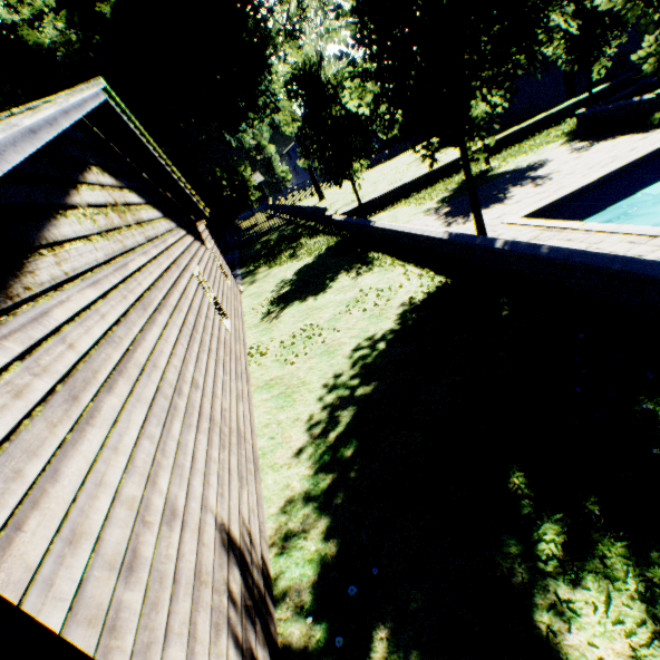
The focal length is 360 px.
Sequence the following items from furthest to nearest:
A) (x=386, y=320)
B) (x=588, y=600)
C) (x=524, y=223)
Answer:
(x=524, y=223) > (x=386, y=320) > (x=588, y=600)

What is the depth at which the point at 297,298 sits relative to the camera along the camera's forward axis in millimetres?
12065

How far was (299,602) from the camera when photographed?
11.6 feet

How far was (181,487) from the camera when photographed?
9.92 feet

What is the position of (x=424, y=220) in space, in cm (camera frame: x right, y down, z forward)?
(375, -437, 1412)

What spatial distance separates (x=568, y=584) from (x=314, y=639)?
2.21 metres

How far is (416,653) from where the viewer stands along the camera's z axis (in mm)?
2842

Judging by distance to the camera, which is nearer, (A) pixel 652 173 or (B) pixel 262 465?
(B) pixel 262 465

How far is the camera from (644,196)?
11.0 metres

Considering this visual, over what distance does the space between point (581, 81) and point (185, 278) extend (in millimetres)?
30169

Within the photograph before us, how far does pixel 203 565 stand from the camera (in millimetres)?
2773

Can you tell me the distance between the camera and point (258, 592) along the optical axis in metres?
3.41

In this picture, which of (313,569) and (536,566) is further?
(313,569)

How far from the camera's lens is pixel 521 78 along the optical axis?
90.9 ft

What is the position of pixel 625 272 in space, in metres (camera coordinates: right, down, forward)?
(3.98, -0.77, 4.74)

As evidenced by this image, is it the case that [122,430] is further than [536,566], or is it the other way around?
[536,566]

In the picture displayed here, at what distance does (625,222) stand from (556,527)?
12.0 m

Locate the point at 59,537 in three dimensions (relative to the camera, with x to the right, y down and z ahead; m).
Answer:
(-1.31, 1.00, 1.74)

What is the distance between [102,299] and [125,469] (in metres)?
1.68

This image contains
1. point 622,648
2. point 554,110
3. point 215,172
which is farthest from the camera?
point 215,172

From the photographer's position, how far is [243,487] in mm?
4408

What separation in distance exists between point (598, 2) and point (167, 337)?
5.58 m

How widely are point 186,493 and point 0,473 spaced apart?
5.40 feet
